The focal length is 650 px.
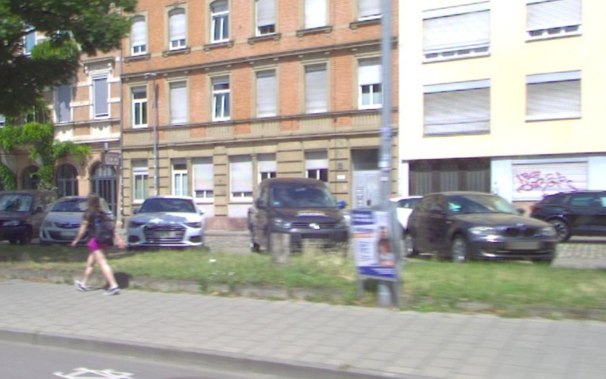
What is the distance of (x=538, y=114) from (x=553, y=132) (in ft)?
2.63

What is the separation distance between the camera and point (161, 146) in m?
30.9

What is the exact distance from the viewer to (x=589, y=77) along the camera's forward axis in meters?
23.8

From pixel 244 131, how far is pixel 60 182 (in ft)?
39.6

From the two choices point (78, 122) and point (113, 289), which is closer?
point (113, 289)

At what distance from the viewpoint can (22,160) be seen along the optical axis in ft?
115

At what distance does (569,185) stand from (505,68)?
4.58 meters

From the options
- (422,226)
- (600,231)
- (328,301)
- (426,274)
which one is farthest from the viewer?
(600,231)

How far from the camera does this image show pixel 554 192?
24274 millimetres

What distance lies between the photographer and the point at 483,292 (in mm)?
8668

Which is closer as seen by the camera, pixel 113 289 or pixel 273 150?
pixel 113 289

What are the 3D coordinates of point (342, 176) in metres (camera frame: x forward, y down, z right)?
(27.29, -0.51, 1.58)

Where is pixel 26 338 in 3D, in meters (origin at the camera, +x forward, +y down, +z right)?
(7.73, 1.78, -3.42)

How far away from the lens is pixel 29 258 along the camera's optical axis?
1400 centimetres

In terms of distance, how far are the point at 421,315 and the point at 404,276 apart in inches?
80.5

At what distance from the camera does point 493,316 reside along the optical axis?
319 inches

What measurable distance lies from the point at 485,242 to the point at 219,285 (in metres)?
4.81

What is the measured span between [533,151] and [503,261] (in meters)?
13.5

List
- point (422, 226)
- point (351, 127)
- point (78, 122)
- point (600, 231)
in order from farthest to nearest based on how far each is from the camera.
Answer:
point (78, 122), point (351, 127), point (600, 231), point (422, 226)

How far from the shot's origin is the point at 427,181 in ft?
86.1

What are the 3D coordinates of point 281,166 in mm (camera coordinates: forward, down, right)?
(28448, -942, -978)

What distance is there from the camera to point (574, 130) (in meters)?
23.9

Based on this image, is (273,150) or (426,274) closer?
(426,274)
